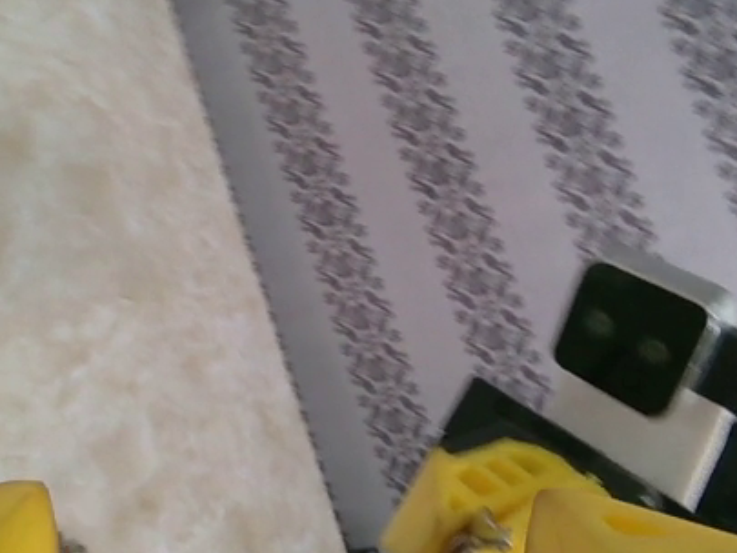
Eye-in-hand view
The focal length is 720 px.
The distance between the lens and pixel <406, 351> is 78.1 centimeters.
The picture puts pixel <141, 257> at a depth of 56.9 centimeters.
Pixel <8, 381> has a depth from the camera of 40.7 centimeters.
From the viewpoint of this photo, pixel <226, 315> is 66.8 centimeters away.
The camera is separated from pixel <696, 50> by 67.2 centimeters.
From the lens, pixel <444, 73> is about 74.0 centimeters away.
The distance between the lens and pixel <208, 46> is 81.2 centimeters.
